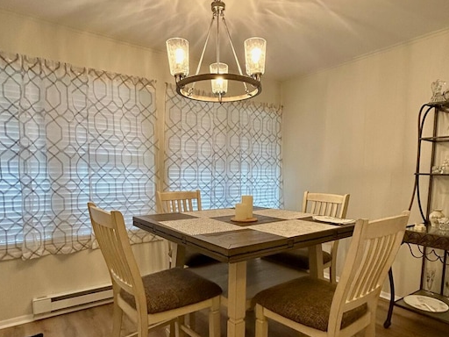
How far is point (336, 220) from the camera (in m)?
1.927
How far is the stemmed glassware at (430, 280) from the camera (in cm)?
250.6
